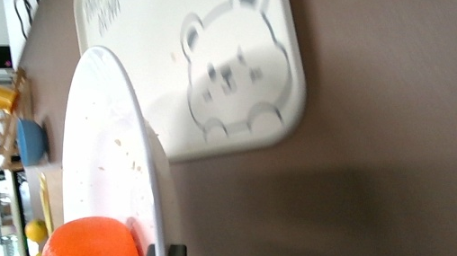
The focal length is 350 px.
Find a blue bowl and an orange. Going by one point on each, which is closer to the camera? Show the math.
Blue bowl: at (31, 140), depth ≈ 87.9 cm
Orange: at (89, 252), depth ≈ 19.8 cm
Compare the depths: 19.8 < 87.9
Closer: orange
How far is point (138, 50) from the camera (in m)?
0.37
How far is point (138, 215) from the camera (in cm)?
22.9
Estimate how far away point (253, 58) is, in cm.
22.5
